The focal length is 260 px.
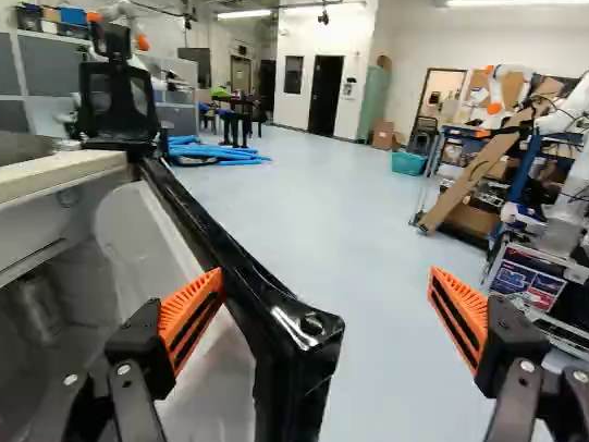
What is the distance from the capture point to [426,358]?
1051 mm

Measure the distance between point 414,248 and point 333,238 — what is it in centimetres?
62.9

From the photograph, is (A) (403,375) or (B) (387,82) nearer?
(A) (403,375)

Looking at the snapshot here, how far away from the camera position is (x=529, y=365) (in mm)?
95

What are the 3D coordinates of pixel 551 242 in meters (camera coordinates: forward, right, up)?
(1.141, 1.270, -0.107)

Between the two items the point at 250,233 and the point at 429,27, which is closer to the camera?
the point at 250,233

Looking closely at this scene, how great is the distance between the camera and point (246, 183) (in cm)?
291.9

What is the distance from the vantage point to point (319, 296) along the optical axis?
52.66 inches

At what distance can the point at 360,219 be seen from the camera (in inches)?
92.23

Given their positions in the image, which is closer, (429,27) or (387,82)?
(429,27)

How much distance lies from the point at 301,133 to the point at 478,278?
6.40 meters

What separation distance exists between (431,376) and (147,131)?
216.4 centimetres

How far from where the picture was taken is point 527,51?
4.59 m

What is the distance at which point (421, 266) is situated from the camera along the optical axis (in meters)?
1.70

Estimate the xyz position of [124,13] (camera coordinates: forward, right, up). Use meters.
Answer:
(3.106, -1.943, 2.388)

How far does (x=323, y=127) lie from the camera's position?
290.61 inches

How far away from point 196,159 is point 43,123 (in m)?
1.37
